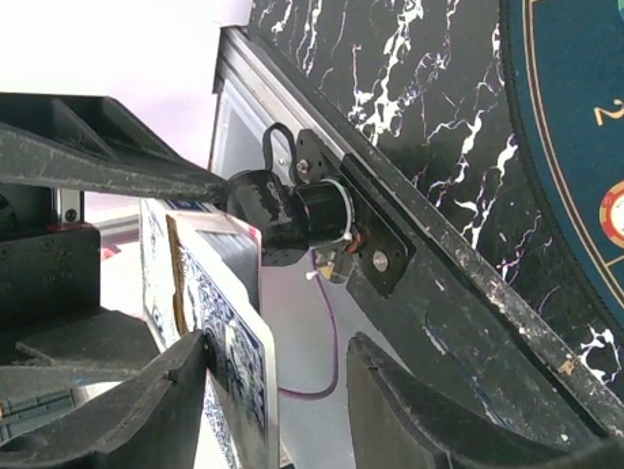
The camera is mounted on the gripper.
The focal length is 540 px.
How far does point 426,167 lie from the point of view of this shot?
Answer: Roughly 0.454 m
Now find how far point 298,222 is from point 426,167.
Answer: Roughly 0.126 m
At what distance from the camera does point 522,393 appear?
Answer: Roughly 0.415 m
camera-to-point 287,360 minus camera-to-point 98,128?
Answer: Roughly 0.542 m
